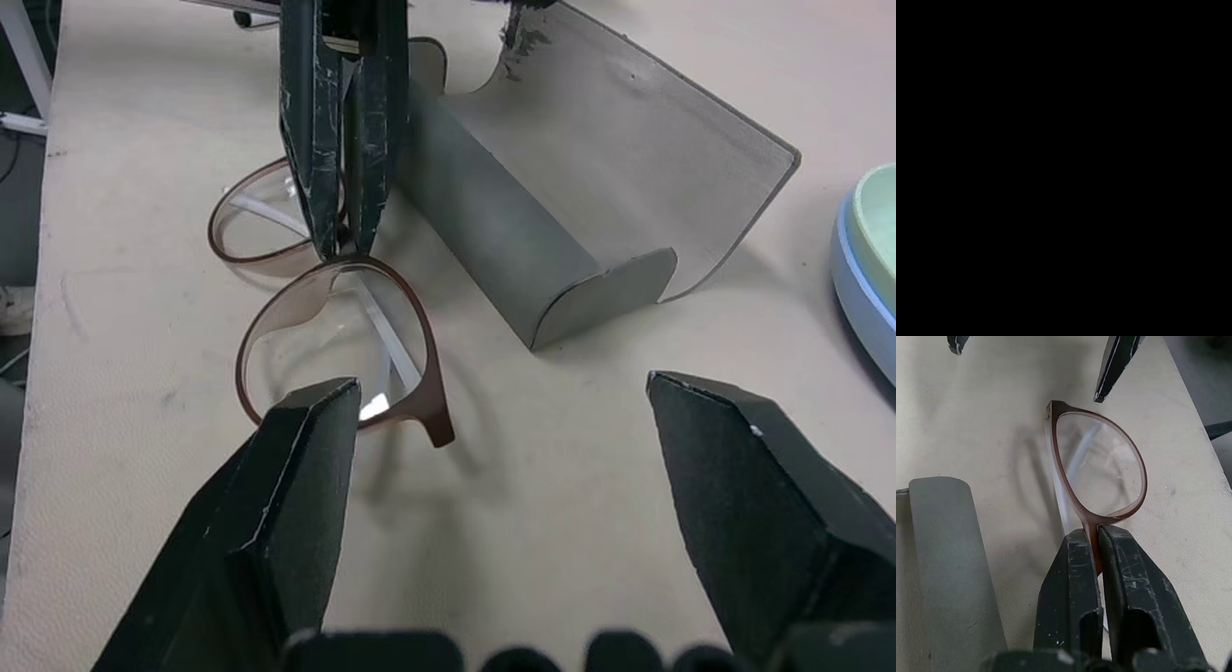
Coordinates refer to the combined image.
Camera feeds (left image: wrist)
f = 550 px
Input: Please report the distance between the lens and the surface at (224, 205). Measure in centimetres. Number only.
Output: 18.5
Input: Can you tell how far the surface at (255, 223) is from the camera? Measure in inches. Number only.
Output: 7.2
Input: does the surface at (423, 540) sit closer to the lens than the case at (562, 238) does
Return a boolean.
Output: true
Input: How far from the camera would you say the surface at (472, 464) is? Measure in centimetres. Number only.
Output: 13.8
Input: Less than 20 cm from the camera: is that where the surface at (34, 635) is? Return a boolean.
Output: true
